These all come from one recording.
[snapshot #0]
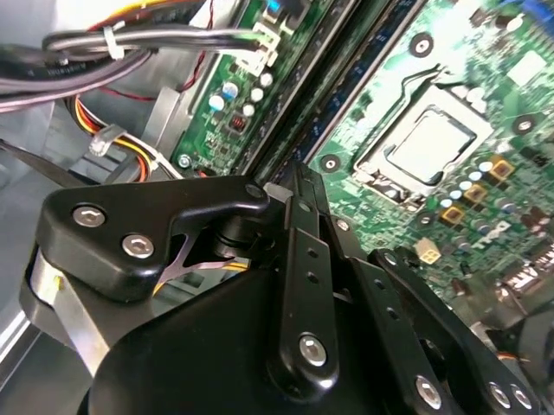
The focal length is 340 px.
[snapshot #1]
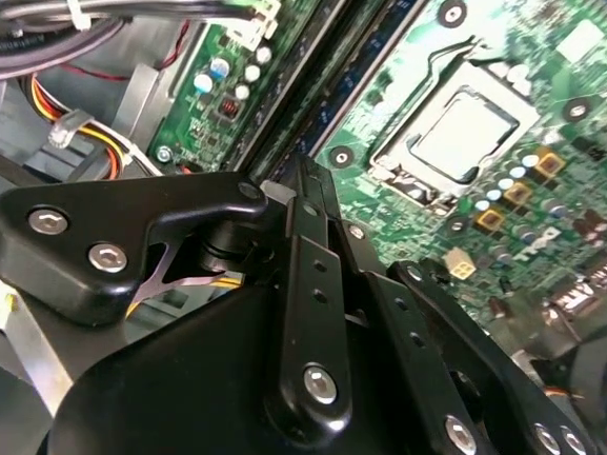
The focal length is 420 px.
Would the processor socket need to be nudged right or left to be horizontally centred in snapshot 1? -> Left.
